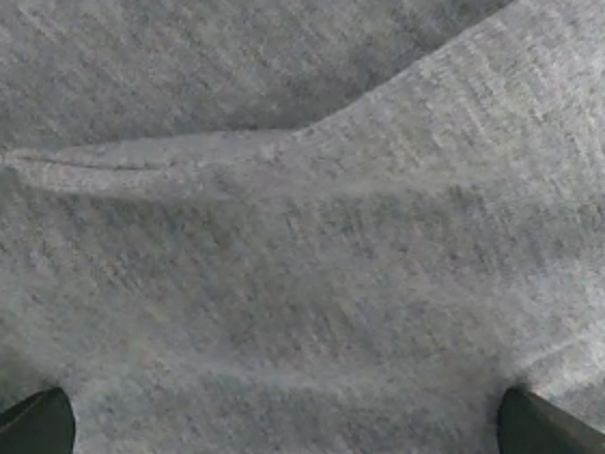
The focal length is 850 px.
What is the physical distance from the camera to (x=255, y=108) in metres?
0.125

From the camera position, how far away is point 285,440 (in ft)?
0.467

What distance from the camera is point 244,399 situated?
0.465 ft

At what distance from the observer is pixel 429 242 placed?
12.4cm

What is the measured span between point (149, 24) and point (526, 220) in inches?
2.36

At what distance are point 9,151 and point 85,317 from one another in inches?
1.10

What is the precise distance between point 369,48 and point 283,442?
6.7 centimetres

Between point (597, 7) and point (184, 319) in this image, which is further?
point (184, 319)

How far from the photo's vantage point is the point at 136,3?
121 mm

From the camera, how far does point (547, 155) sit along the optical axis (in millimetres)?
118

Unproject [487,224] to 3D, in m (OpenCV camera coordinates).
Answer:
(0.026, 0.000, 0.122)

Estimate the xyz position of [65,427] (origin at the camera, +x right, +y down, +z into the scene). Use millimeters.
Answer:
(-41, 35, 143)

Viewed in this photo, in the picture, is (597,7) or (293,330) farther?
(293,330)

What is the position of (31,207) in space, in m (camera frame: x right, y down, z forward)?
(-0.040, -0.003, 0.126)

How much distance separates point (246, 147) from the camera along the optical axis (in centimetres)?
12.3

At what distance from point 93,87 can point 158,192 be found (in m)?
0.018

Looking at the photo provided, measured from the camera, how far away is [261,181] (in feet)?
0.404

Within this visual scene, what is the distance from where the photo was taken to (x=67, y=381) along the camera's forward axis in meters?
0.144

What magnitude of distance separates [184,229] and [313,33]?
0.034 metres
